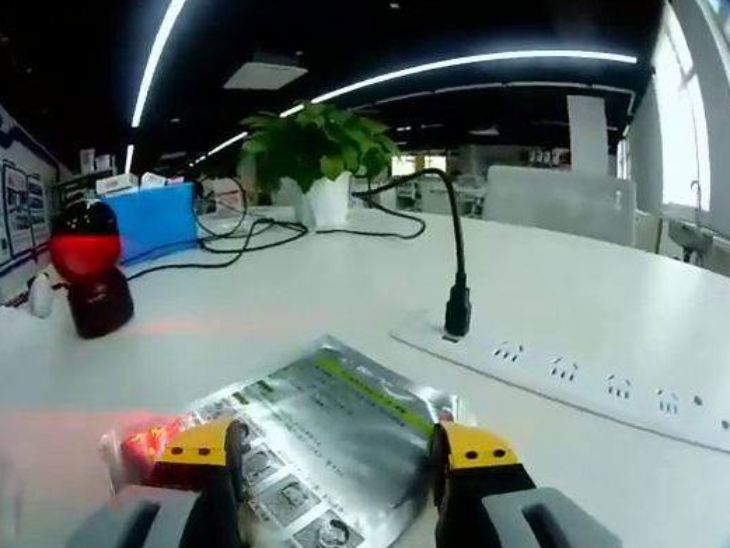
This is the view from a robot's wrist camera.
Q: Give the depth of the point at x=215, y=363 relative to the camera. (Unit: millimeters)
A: About 180 millimeters.
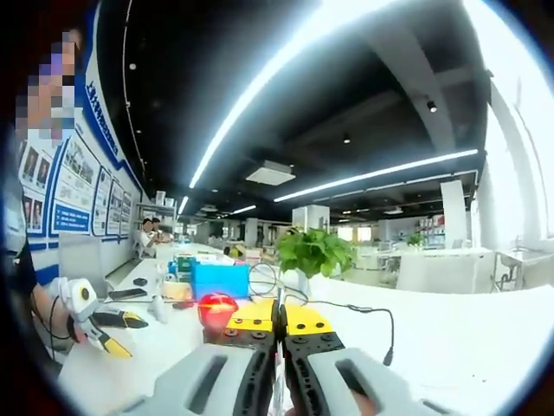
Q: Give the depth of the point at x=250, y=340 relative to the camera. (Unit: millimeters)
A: About 62 millimeters.
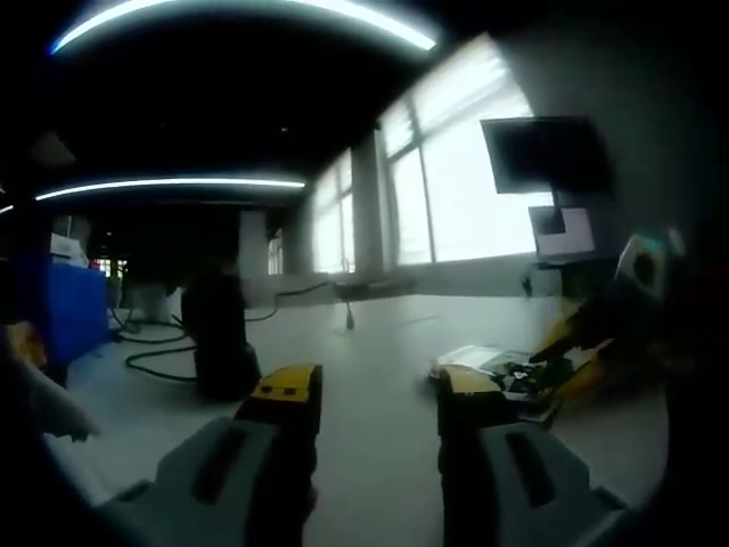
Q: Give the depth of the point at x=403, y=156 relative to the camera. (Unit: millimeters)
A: About 2311 millimeters.
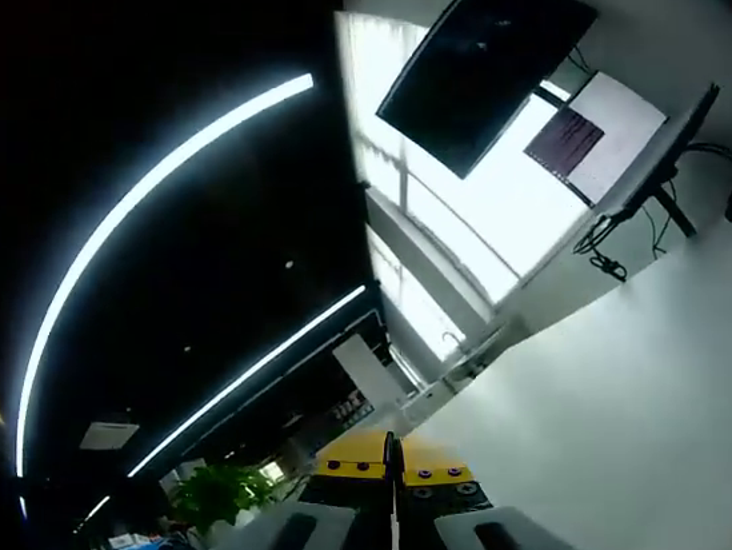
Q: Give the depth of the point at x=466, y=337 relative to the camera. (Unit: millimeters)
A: About 2568 millimeters.
